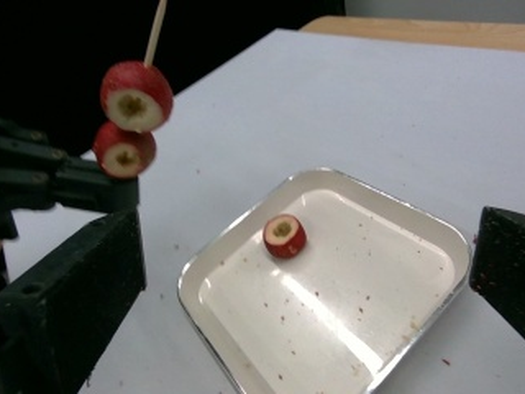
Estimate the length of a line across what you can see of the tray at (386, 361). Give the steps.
Real size ~ 15.0 cm
Edges: (229, 374), (410, 207)
Size in pixels = sqrt((410 - 229)**2 + (374 - 207)**2) = 246 px
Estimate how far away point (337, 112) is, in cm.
37.0
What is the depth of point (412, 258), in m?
0.221
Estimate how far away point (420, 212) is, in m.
0.224
